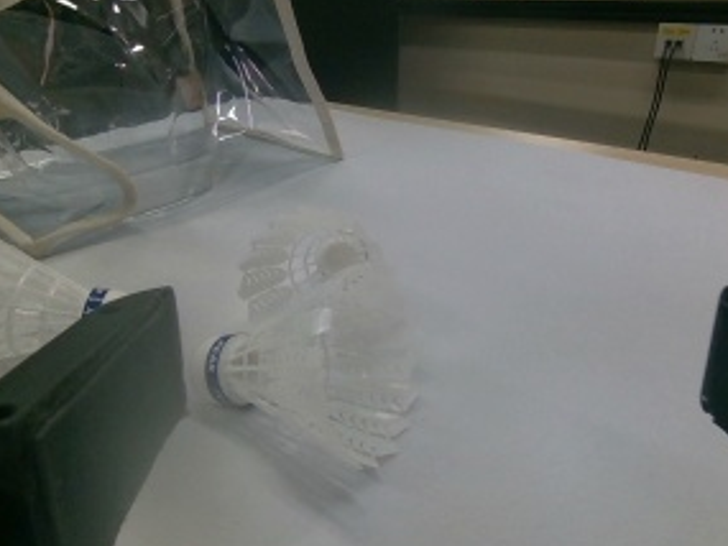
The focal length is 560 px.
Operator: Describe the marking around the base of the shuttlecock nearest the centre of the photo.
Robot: a blue band with pale lettering
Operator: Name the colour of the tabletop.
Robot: pale bluish grey
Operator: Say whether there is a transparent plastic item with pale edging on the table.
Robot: yes
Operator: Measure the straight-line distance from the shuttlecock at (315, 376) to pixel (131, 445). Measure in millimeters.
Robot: 86 millimetres.
